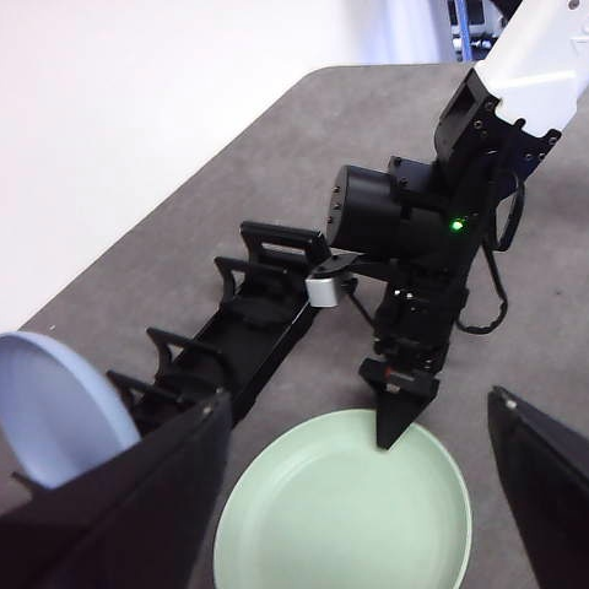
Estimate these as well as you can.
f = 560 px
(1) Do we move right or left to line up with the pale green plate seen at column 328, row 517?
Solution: left
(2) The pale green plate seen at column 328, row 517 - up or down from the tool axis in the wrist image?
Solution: down
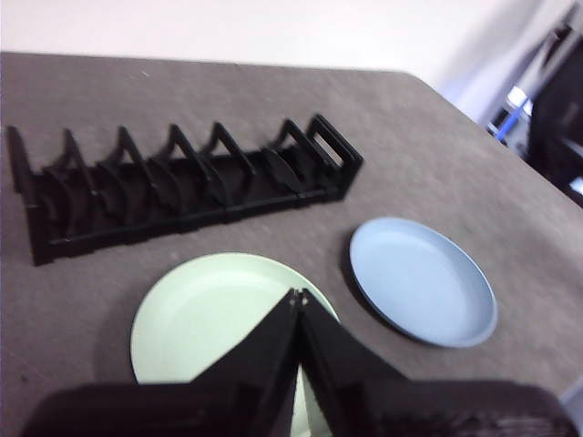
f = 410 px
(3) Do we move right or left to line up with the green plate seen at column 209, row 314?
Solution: left
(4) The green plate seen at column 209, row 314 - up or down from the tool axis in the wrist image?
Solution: down
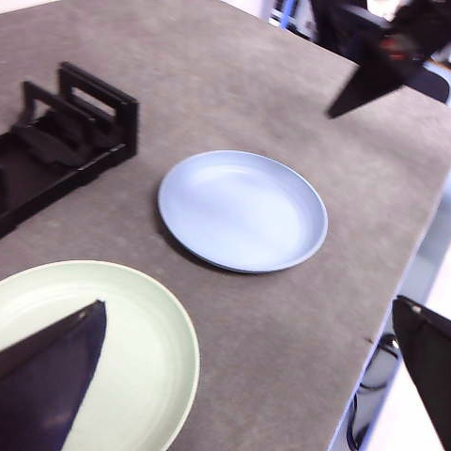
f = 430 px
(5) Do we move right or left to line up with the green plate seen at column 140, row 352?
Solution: left
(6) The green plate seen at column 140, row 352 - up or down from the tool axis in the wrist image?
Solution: down
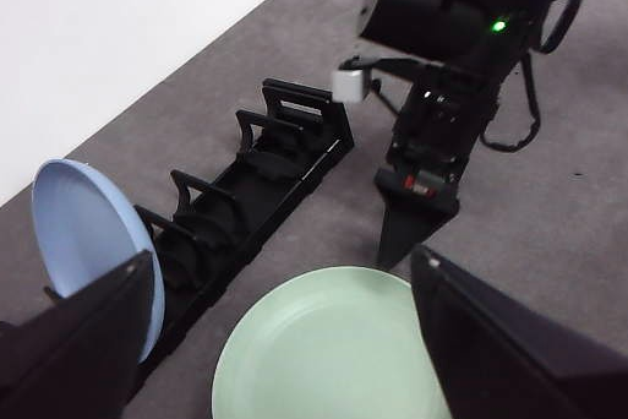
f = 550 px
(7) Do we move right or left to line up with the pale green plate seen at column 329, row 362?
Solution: right
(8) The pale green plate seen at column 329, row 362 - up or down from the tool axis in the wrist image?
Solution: down
